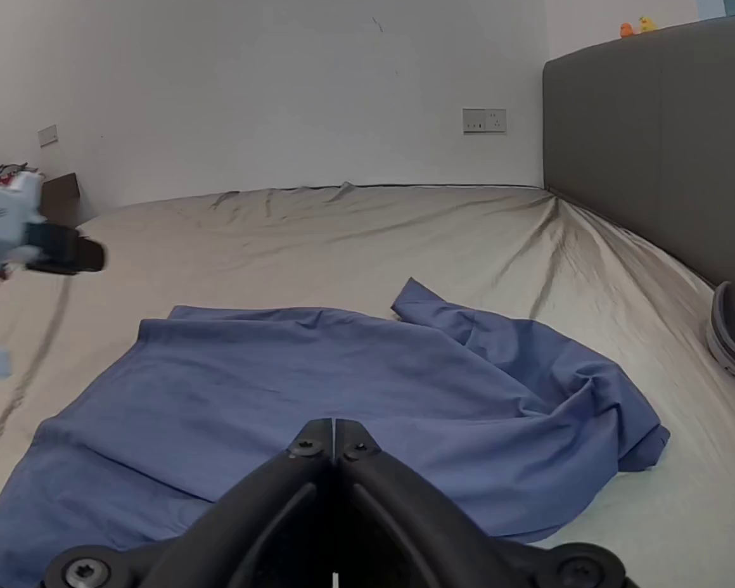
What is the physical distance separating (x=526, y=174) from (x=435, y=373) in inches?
49.18

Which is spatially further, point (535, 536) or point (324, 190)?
point (324, 190)

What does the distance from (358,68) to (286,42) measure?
310 millimetres

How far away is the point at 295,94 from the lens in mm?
1247

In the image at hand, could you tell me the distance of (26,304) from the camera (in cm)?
56.4

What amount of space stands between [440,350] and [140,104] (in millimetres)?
1669

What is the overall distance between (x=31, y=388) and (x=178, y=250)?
535mm

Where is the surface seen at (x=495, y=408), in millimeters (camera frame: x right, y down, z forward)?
(122, 109, 320)

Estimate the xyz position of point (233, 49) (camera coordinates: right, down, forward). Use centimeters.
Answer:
(-52.5, -98.4, 115.8)

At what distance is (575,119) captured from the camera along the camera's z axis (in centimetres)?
96.1

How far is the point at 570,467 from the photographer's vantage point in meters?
0.22

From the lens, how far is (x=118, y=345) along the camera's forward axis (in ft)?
1.46

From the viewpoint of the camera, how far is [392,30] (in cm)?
111.5

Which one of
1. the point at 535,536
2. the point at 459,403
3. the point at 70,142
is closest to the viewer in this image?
the point at 535,536

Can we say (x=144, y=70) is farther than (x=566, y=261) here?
Yes

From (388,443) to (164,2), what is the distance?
5.915 ft

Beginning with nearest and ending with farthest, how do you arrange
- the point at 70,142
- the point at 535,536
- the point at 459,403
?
the point at 535,536
the point at 459,403
the point at 70,142

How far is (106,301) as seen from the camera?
574 millimetres

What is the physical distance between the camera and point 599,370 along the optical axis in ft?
0.88

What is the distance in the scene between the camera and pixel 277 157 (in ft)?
4.49

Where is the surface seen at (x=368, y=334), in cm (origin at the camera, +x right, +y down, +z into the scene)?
(0.2, 5.2, 45.3)

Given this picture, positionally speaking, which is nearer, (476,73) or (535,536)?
(535,536)

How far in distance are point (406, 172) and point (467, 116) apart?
33.4 cm
